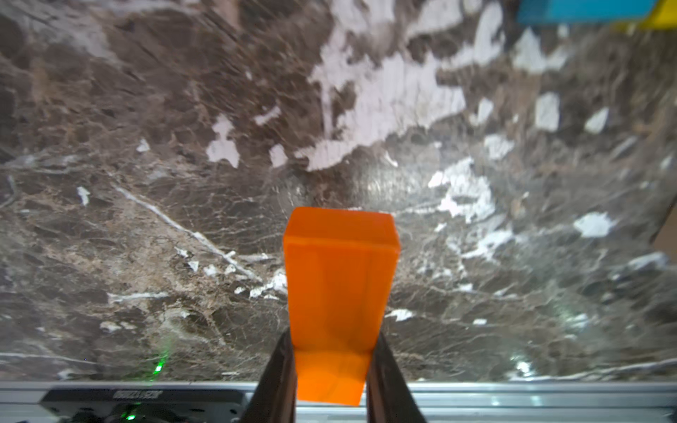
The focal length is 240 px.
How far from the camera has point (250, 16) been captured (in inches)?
3.24

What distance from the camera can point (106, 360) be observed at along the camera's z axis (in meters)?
0.207

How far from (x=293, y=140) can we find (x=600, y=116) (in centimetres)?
12.6

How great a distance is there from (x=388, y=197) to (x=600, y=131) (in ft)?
0.294

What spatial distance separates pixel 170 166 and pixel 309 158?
66mm

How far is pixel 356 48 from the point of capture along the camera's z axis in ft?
0.282

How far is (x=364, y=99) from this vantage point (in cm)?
9.5

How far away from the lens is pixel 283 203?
120mm

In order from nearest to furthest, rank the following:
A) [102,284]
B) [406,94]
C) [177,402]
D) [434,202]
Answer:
[406,94], [434,202], [102,284], [177,402]

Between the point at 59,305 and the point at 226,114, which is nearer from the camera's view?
the point at 226,114

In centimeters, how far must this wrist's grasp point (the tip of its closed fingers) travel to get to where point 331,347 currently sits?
1.8

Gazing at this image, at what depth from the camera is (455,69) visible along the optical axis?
88mm

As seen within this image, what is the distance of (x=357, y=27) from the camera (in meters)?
0.083

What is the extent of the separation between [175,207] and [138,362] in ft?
0.574

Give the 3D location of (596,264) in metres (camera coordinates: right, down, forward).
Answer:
(0.154, 0.028, 0.137)

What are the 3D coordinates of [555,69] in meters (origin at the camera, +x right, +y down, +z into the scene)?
(0.082, -0.049, 0.087)

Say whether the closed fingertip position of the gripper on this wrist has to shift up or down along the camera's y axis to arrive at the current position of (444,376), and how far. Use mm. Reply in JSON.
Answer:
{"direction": "down", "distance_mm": 84}

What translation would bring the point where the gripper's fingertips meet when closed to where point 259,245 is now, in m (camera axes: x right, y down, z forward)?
(-0.041, -0.033, 0.039)

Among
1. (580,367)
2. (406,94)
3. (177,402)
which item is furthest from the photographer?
(177,402)

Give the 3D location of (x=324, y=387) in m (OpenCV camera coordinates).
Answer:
(-0.002, 0.063, 0.091)

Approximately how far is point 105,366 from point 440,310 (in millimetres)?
289

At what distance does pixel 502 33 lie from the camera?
8.2cm

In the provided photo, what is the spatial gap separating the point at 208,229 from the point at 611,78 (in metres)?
0.185

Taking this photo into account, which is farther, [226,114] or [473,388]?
[473,388]

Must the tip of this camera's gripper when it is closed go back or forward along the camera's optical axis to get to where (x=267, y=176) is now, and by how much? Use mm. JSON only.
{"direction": "forward", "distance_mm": 18}

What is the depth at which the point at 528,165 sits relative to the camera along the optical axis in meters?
0.106

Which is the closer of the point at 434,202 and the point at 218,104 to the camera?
the point at 218,104
